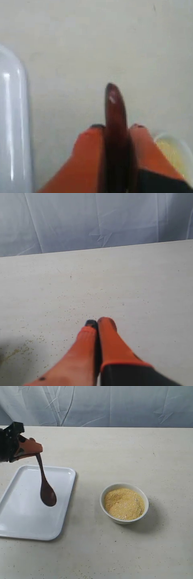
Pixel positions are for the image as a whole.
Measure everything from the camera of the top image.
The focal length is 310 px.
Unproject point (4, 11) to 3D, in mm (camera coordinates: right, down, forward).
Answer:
(-85, -79, 290)

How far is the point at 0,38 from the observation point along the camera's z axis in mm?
283

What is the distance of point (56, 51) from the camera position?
0.331m

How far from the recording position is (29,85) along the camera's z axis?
29.8cm

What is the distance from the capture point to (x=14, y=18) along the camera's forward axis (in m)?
0.297

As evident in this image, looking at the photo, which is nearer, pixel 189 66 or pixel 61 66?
pixel 61 66

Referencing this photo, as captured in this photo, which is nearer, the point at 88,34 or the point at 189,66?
the point at 88,34

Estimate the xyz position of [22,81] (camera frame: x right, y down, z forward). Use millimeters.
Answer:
(-66, -14, 283)

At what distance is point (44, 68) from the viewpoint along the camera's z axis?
0.315m

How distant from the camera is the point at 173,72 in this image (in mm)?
518

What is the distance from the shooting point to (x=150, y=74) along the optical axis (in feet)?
1.515

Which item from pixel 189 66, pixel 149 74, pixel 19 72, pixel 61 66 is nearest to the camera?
pixel 19 72

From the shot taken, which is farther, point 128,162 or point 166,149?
point 166,149

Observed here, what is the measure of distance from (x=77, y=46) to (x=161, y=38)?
20.6cm

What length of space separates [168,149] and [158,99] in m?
0.093

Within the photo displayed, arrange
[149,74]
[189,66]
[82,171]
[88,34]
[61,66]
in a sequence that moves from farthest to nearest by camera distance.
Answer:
1. [189,66]
2. [149,74]
3. [88,34]
4. [61,66]
5. [82,171]

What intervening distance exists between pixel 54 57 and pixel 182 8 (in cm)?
37.2

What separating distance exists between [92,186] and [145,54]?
0.400 m

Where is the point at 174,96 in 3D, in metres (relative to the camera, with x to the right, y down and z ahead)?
(0.127, 0.000, 0.504)

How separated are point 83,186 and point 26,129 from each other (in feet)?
0.695

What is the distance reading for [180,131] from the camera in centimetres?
49.3

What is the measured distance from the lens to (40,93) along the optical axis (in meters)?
0.306

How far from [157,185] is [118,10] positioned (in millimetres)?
383
